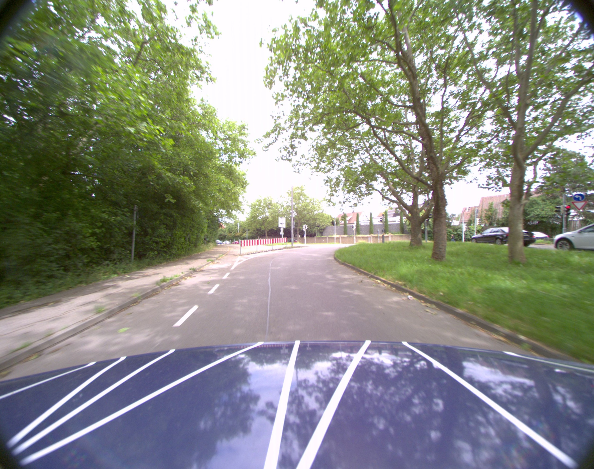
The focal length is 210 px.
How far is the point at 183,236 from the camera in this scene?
44.8ft

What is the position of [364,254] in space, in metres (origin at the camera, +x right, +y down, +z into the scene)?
(3.80, 1.03, 12.01)

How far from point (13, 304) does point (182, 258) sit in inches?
389

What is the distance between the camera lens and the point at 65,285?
5709 mm

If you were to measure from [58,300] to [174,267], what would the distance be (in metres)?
5.04

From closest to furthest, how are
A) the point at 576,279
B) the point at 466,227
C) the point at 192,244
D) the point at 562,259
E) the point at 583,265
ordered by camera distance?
1. the point at 576,279
2. the point at 583,265
3. the point at 562,259
4. the point at 192,244
5. the point at 466,227

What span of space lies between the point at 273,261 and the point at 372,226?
43.1 metres

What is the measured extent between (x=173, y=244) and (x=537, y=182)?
1700 cm

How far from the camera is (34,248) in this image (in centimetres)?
517

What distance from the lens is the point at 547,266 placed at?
275 inches

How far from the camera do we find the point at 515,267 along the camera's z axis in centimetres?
724

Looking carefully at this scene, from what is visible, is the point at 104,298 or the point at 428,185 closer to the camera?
the point at 104,298

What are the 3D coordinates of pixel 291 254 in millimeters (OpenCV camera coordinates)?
(-569, 1427, 16919)

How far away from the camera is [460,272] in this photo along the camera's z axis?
6784mm

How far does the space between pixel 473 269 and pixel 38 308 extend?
12105 mm

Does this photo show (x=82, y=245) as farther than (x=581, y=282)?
Yes

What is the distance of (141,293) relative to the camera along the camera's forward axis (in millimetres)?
5715

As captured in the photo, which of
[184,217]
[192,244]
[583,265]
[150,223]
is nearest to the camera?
[583,265]

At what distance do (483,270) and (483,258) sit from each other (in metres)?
3.00

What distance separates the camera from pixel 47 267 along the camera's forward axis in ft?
18.3

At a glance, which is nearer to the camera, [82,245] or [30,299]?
[30,299]

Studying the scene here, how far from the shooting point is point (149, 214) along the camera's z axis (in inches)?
397

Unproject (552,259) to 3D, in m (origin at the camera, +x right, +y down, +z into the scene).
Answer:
(9.33, 0.83, 7.65)
